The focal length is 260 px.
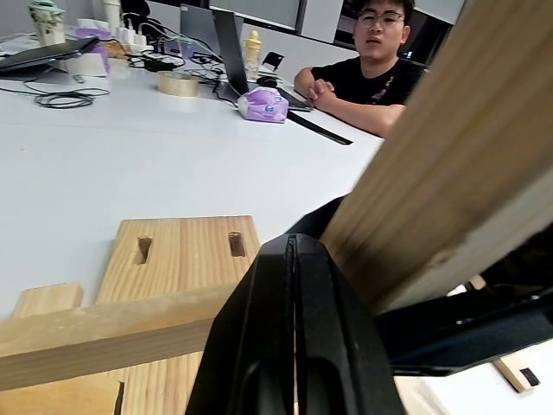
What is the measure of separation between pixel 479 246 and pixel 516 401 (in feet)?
0.822

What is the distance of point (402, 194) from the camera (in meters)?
0.076

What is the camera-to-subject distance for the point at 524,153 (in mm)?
51

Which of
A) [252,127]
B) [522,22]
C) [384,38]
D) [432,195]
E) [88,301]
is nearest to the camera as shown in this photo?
[522,22]

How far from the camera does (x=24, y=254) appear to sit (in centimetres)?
23.9

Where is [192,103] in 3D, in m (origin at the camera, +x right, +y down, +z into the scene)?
(-0.265, -0.342, 0.740)

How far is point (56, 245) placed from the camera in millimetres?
255

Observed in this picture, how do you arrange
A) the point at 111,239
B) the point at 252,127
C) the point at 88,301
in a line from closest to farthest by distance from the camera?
the point at 88,301, the point at 111,239, the point at 252,127

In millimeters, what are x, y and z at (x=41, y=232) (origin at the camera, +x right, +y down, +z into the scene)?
(-246, 8, 264)

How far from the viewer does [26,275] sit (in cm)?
22.3

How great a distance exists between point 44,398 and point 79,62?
34.98 inches

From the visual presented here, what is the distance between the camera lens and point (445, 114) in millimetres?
63

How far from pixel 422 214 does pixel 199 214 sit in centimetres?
30.9

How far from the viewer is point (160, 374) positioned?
6.54 inches

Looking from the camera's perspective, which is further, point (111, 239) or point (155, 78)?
point (155, 78)

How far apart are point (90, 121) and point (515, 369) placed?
725 millimetres

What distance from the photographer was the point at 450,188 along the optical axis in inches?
2.53

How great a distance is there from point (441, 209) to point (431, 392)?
20.3 cm

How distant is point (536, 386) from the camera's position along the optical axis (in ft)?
0.763

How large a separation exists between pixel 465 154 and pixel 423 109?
0.017 meters

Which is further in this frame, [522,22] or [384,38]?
[384,38]

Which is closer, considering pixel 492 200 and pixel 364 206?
pixel 492 200

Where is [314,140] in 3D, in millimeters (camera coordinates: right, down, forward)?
(77, -226, 703)
